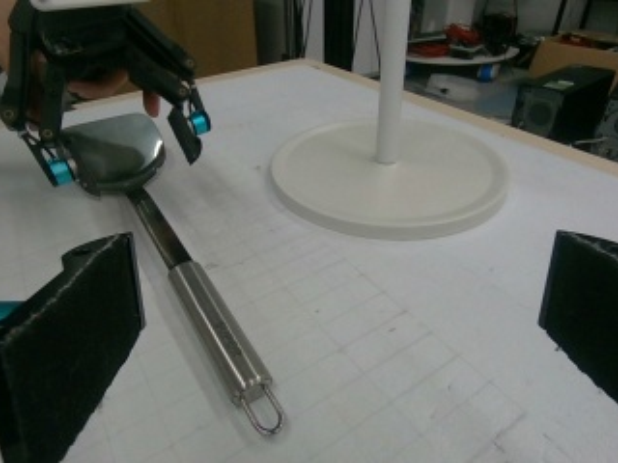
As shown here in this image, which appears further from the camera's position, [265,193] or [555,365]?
[265,193]

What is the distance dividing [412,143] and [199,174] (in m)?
0.21

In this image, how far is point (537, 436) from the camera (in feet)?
0.62

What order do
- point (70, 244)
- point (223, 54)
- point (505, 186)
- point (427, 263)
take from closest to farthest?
point (427, 263) → point (70, 244) → point (505, 186) → point (223, 54)

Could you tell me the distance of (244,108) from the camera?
1.770ft

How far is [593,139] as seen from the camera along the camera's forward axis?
59.68 inches

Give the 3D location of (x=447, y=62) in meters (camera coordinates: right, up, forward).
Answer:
(0.859, 1.055, 2.634)

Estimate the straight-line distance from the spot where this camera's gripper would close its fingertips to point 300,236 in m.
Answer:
0.20

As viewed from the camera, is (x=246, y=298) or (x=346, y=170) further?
(x=346, y=170)

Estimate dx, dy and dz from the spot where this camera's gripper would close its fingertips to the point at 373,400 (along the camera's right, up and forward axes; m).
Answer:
(0.026, -0.075, 0.092)

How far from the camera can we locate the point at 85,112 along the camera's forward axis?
551mm

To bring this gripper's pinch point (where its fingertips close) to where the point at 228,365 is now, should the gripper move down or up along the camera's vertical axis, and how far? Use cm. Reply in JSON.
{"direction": "down", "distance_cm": 6.0}

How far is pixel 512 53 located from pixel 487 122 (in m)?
2.76

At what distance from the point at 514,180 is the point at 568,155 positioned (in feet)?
0.27

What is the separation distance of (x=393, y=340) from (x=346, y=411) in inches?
2.01

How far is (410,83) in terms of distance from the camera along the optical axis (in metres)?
2.73

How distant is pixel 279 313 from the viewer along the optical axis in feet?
0.82

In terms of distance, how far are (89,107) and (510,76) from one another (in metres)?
2.90

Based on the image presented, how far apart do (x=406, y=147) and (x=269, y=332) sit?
0.807ft

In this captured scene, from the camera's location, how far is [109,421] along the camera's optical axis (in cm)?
19.6

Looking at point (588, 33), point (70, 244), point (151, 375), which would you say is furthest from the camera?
point (588, 33)

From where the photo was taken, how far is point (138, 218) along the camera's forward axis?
338 millimetres

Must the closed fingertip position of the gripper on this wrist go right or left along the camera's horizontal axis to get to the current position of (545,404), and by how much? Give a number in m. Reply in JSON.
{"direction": "right", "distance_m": 0.106}

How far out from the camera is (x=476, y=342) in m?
0.23

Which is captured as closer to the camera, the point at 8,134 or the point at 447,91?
the point at 8,134

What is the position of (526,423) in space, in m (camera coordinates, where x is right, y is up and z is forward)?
(0.099, -0.088, 0.193)

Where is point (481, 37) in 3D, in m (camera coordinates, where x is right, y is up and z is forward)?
(1.130, 1.273, 2.770)
